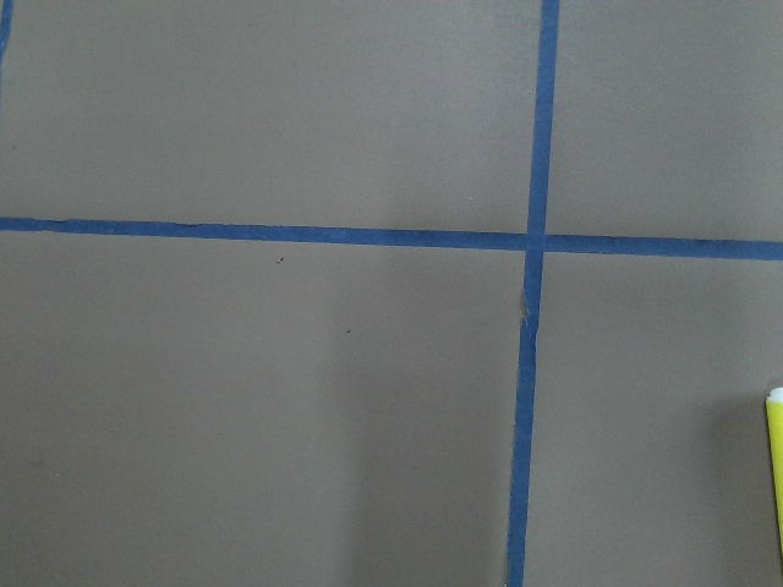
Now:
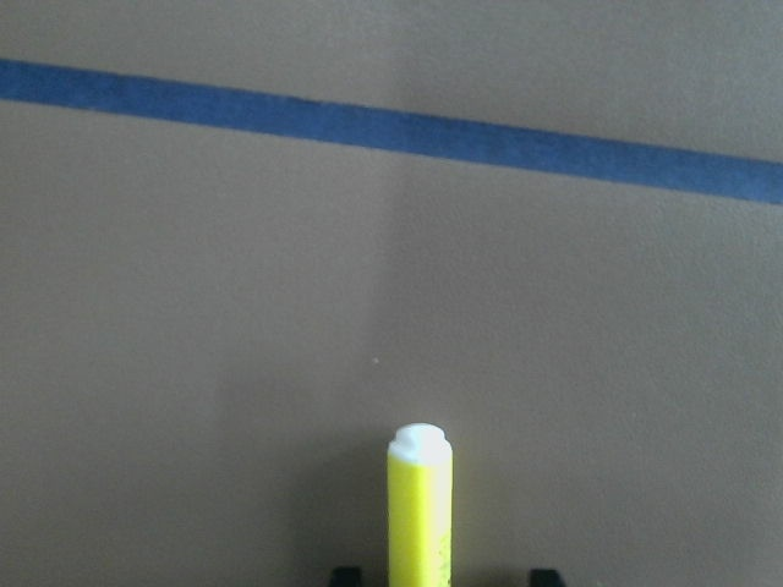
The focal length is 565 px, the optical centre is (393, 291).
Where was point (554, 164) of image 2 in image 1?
out of view
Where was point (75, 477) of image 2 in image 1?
[599, 424]
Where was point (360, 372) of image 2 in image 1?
[744, 366]
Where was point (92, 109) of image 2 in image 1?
[599, 252]
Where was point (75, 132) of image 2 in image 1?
[591, 263]
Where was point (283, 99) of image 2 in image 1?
[692, 240]
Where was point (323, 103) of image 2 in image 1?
[712, 240]
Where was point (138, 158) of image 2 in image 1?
[622, 272]
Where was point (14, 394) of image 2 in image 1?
[567, 385]
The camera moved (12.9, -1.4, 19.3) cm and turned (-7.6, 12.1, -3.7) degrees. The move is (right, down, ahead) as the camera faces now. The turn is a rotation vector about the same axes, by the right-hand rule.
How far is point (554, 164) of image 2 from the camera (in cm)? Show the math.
Same point in image 1: out of view, so can't triangulate
Estimated depth ≈ 14.5 cm
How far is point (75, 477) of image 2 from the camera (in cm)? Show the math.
Same point in image 1: (599, 424)
Lens distortion: small
Without the rotation = (599, 424) rotated by (7.6, -12.1, 3.7) degrees = (463, 350)
Shift in x = 463 − 75 = 388 px
Pixels from centre = 463 − 393 = 70 px
Depth = (focal length × move right − pixels from centre × move ahead) / shift = (565 × 12.9 − 70 × 19.3) / 388 = (7288.5 − 1351) / 388 = 5937.5 / 388 = 15.3 cm
